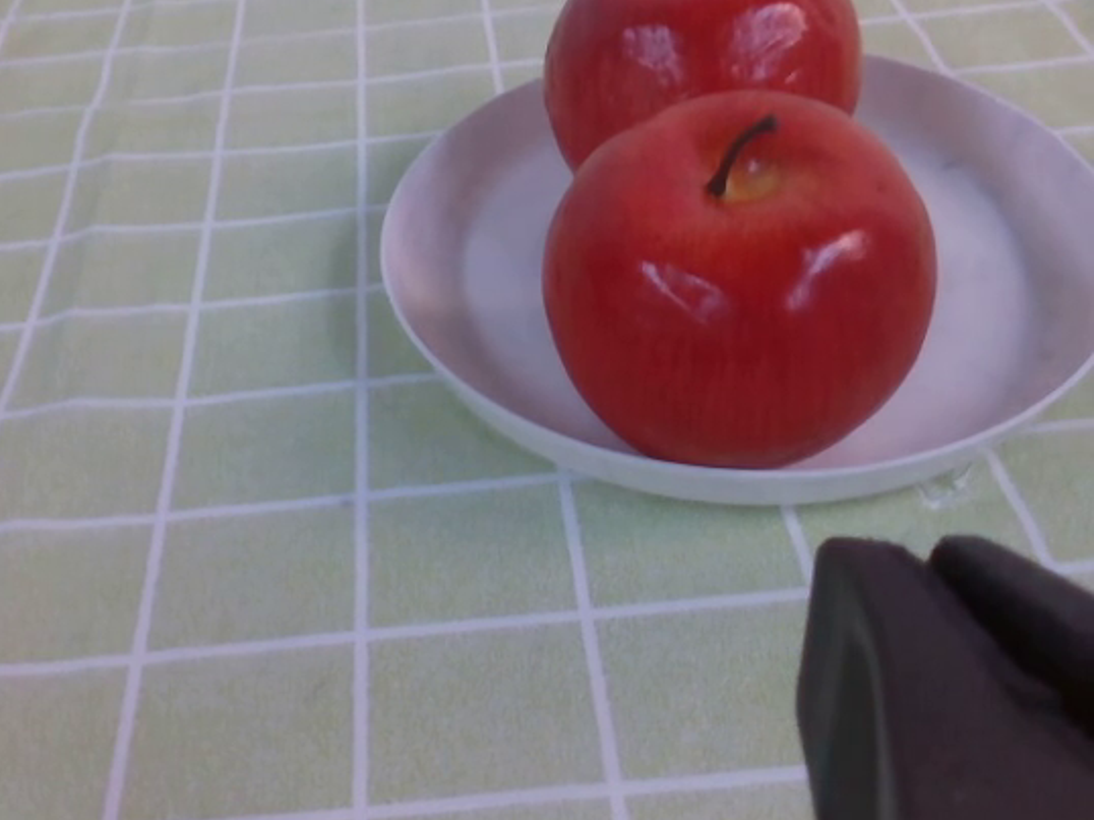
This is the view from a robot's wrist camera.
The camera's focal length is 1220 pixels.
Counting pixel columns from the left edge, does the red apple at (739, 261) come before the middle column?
No.
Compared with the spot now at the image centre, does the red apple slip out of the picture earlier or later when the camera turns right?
Later.
